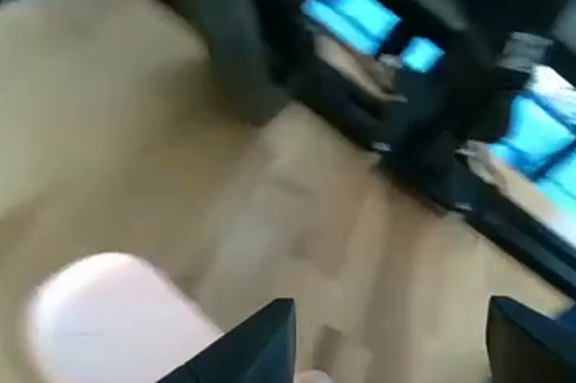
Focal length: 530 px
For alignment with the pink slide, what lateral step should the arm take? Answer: Left 129 millimetres
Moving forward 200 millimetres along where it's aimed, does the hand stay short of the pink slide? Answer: No
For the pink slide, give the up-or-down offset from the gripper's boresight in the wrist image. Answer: Down 87 millimetres
